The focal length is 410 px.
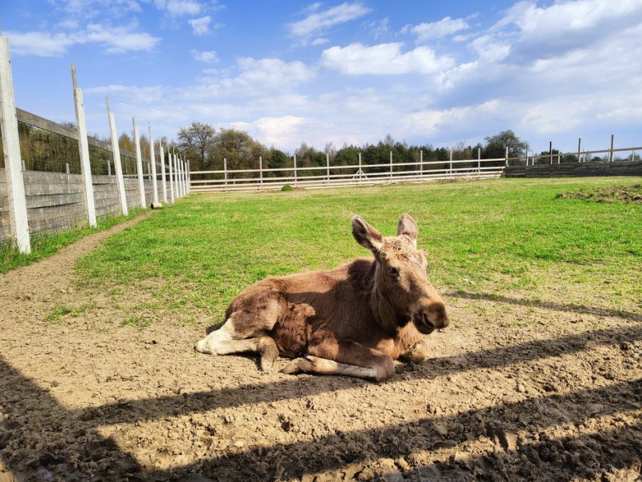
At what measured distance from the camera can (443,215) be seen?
48.6 ft

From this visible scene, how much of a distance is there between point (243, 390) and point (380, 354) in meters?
1.30

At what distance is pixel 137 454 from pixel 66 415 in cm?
83

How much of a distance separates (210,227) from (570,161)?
152ft

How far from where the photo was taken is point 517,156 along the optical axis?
171ft

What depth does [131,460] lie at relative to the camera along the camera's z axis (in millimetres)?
2637

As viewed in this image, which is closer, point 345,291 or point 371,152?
point 345,291

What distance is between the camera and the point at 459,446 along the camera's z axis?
2.76 metres

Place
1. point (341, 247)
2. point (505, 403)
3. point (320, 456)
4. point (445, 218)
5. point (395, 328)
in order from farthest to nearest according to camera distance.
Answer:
1. point (445, 218)
2. point (341, 247)
3. point (395, 328)
4. point (505, 403)
5. point (320, 456)

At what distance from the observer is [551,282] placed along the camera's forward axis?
655 cm

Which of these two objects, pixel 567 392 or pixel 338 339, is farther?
pixel 338 339

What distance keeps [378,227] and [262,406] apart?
9679mm

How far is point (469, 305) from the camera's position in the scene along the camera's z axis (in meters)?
5.68

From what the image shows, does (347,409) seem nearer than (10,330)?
Yes

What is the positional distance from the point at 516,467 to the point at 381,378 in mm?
1363

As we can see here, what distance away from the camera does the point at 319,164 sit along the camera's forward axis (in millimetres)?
55750

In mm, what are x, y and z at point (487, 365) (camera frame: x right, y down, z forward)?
(1599, 1200, 3961)

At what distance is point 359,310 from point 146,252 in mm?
7019

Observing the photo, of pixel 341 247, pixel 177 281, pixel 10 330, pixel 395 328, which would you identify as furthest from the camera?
pixel 341 247

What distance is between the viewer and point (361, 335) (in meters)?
4.15

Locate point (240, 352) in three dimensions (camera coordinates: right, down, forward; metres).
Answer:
(-0.86, 1.20, 4.41)

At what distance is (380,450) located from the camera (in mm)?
2756

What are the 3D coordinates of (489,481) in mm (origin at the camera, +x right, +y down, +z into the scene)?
(1006, 1434, 2455)
